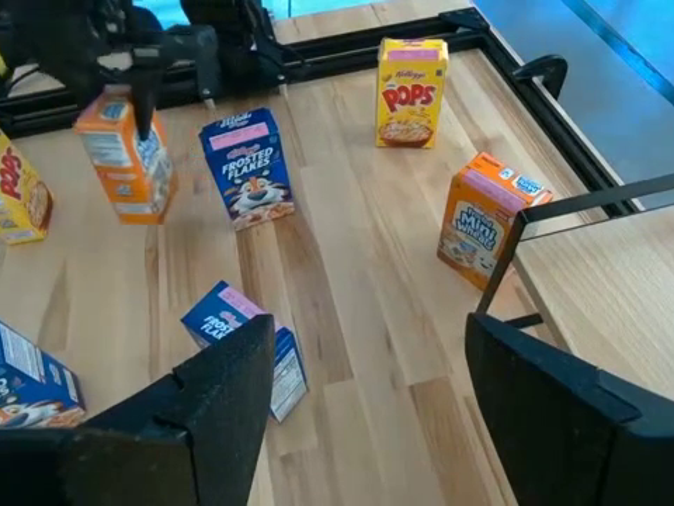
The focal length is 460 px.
Would pulling the orange box @ x=490, y=191 to the right bring it closer to the centre of the photo?
No.

To retreat from the orange box @ x=490, y=191, should a gripper at the image's centre head left or right in the picture?
Left.

